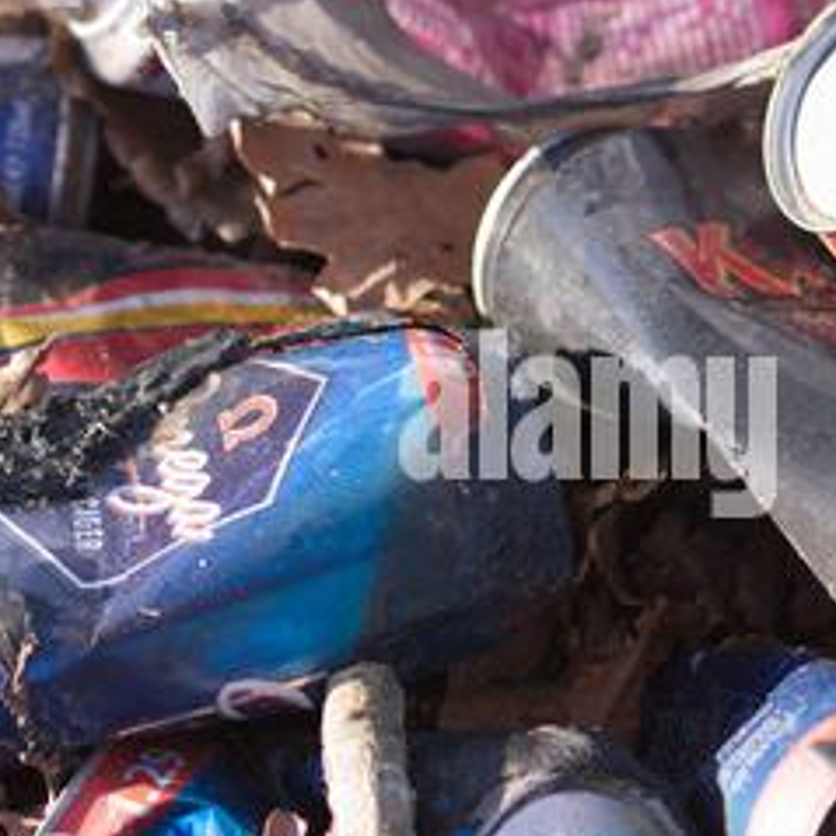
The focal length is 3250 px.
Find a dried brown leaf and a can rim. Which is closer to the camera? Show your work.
Dried brown leaf: at (369, 211), depth ≈ 83.1 cm
Can rim: at (638, 823), depth ≈ 65.9 cm
Comparison: 65.9 < 83.1
Closer to the camera: can rim
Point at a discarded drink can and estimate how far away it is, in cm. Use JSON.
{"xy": [806, 393], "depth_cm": 71.1}
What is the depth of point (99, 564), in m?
0.685
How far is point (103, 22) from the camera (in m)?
0.843
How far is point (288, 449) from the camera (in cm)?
69.4
